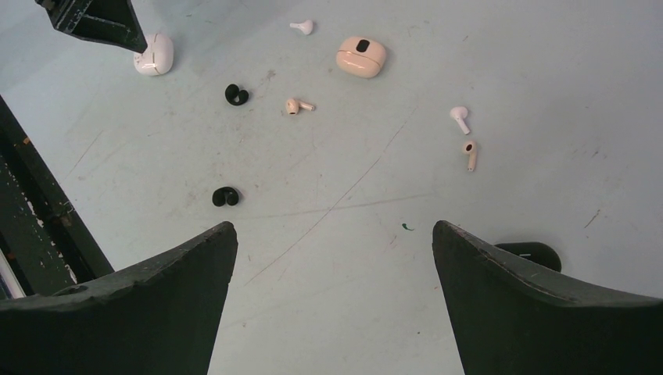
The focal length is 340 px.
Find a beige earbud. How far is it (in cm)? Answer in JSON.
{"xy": [471, 144], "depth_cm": 34.6}
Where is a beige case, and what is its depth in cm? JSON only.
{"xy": [362, 52], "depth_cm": 37.4}
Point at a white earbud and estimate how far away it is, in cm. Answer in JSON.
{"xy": [459, 112], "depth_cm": 36.0}
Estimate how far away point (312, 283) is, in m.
0.327
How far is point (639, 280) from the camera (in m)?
0.305
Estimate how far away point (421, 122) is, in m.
0.369
